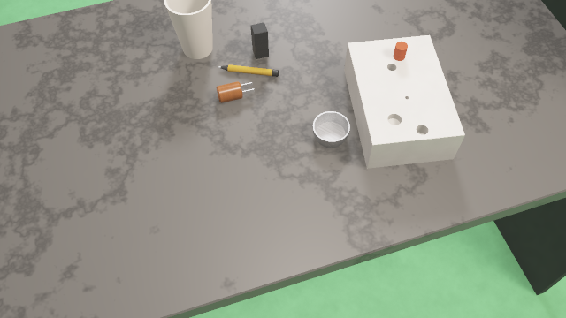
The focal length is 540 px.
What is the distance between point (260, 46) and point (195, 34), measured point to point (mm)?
100 millimetres
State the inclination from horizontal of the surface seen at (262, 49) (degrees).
90°
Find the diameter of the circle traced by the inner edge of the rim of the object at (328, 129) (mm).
48 millimetres
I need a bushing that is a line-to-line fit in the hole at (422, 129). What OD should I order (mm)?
16 millimetres
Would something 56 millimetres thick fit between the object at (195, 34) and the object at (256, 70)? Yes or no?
no
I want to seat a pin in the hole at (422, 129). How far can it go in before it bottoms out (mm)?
17 millimetres
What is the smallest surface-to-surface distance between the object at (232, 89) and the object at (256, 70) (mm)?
26 millimetres
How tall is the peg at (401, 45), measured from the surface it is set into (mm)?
22 millimetres
